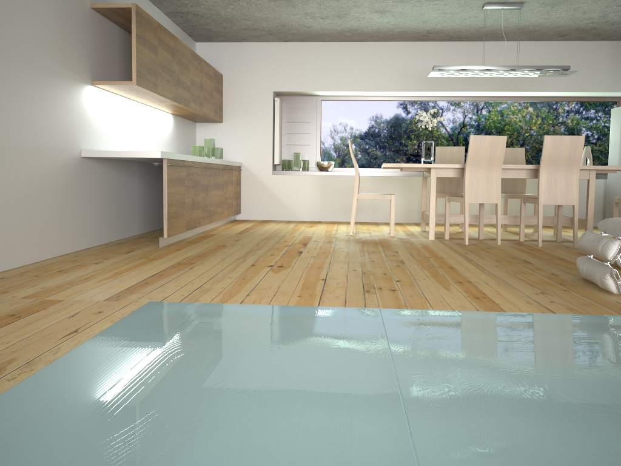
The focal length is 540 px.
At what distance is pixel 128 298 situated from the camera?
2.65m

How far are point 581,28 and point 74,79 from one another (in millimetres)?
5759

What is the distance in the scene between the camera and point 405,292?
114 inches

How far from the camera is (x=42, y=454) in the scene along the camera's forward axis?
1.17m

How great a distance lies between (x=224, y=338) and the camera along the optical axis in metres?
2.02

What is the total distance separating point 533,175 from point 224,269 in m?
3.31

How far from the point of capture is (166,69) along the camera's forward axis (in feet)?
16.9

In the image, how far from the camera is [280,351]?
189 cm

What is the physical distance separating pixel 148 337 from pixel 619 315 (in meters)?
2.06

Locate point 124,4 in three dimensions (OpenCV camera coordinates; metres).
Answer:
(-1.52, -1.73, 4.39)

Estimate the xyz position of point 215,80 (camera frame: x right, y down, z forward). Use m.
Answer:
(-1.24, -1.79, 7.04)

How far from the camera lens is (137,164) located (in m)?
5.47

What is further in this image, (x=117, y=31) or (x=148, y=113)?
(x=148, y=113)

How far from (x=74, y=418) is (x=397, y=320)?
4.51 feet

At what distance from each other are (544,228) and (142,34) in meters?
5.26

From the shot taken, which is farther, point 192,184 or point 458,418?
point 192,184

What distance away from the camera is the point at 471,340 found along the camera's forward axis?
6.69ft

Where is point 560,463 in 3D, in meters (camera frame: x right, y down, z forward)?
(0.54, 0.53, 1.16)

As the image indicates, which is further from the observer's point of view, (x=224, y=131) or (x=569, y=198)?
(x=224, y=131)

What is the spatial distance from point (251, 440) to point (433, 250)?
141 inches

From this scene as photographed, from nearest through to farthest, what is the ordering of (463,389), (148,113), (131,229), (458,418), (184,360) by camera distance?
(458,418)
(463,389)
(184,360)
(131,229)
(148,113)

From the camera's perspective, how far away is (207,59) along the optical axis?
7448 mm

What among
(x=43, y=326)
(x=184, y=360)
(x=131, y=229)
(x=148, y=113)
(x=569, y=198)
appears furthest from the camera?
(x=148, y=113)
